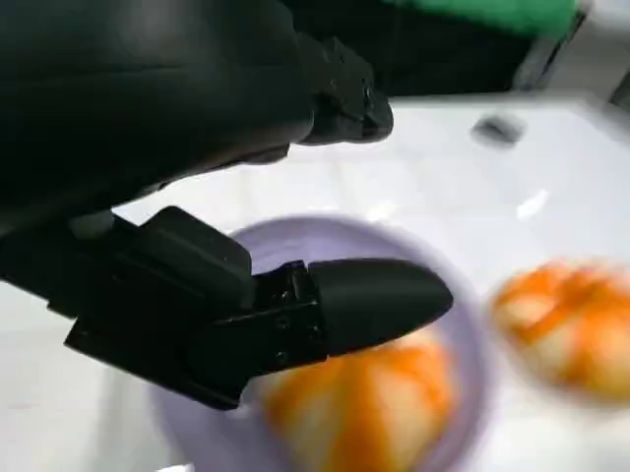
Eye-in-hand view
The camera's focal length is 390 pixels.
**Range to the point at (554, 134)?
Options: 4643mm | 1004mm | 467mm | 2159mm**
467mm

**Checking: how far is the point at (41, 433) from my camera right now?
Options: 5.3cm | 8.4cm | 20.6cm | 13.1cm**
20.6cm

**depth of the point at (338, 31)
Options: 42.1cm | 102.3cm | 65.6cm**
65.6cm

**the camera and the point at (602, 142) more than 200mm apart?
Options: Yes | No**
Yes

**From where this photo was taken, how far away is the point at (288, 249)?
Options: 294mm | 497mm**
294mm

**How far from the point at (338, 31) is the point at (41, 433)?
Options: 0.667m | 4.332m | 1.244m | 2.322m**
0.667m

